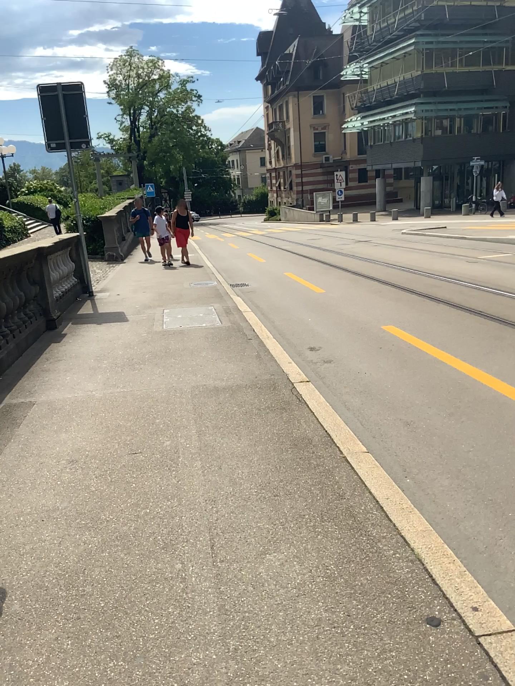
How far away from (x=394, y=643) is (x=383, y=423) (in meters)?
2.06

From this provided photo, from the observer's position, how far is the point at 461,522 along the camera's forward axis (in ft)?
8.95

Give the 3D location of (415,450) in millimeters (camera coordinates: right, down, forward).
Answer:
(973, 701, 3486)

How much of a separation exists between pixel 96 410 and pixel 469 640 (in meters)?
3.05

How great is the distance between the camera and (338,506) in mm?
2764

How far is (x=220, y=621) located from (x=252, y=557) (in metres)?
0.39

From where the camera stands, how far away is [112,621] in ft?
6.75

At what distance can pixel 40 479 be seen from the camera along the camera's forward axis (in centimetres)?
317

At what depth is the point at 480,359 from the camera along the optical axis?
487cm

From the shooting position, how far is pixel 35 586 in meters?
2.26

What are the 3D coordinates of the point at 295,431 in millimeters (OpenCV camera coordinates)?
(251, 622, 3697)

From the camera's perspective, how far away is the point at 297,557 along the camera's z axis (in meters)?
2.38

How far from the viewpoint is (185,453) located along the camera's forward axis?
3443mm

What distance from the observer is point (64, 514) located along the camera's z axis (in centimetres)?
279

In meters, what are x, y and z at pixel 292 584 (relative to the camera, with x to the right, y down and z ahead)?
(0.14, 0.97, 2.22)

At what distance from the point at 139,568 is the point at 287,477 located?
992 millimetres

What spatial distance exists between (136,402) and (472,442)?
95.0 inches

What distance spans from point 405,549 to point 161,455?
5.17 feet
